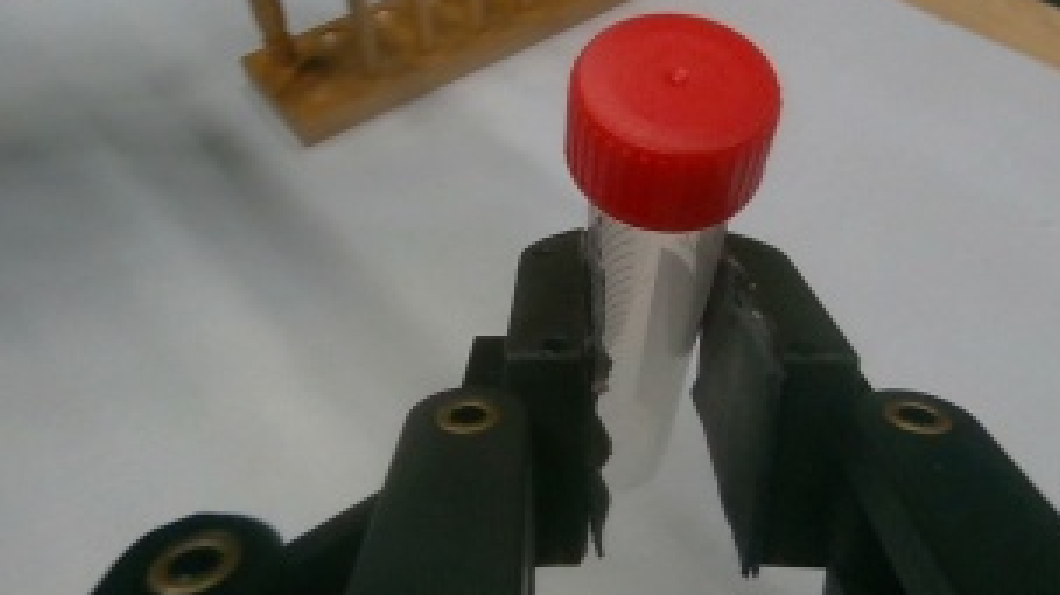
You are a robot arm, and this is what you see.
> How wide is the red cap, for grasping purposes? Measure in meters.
0.017
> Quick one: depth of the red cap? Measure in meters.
0.061
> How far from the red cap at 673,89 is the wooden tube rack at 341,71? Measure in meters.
0.340
